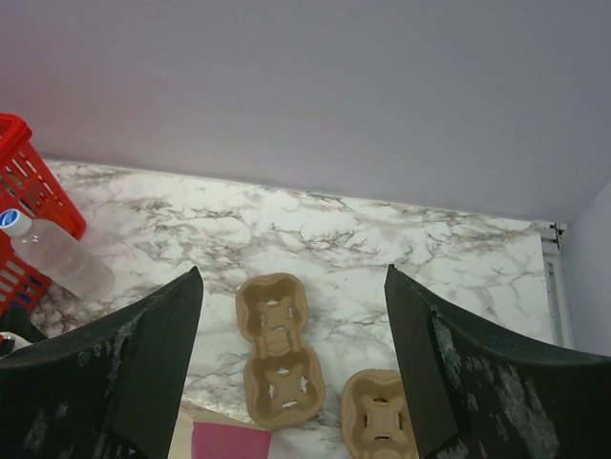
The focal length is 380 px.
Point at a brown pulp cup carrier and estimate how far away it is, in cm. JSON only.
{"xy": [283, 375], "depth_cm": 53.6}
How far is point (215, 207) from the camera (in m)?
0.716
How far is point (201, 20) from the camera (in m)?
0.477
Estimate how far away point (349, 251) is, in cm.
64.3
